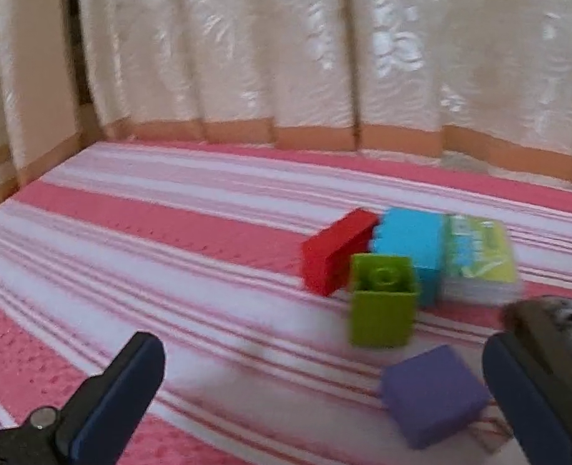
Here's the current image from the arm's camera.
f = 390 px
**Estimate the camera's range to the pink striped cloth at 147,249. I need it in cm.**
28.6 cm, roughly.

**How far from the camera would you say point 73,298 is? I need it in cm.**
Around 24.0 cm.

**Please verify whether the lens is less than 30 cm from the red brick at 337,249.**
Yes

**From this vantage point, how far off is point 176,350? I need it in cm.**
It's 20.3 cm away.

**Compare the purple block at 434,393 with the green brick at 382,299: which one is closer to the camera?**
It's the purple block.

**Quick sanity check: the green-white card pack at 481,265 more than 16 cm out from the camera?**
Yes

